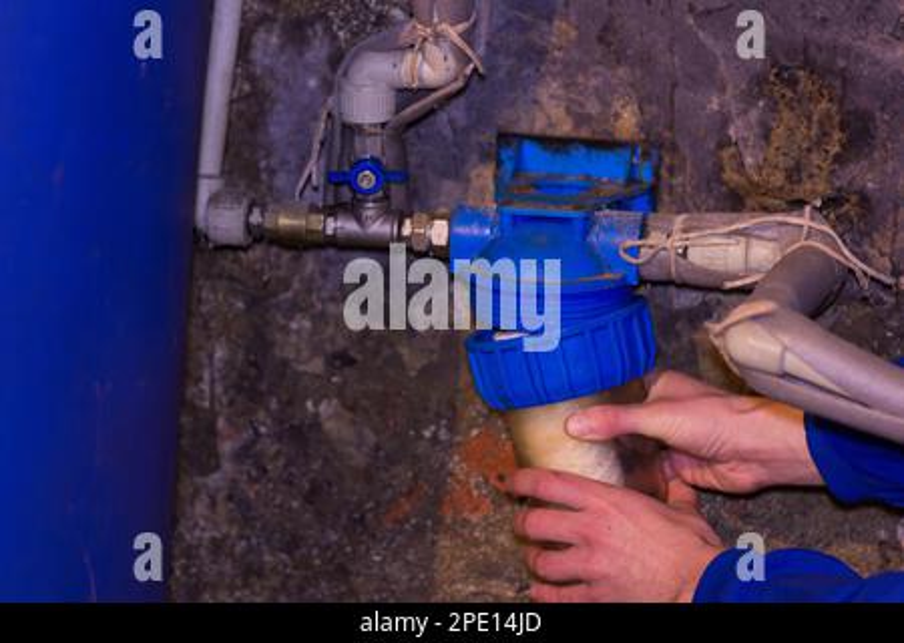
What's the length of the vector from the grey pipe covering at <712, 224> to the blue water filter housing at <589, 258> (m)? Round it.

0.1 m

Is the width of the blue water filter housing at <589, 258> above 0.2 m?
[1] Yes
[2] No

[2]

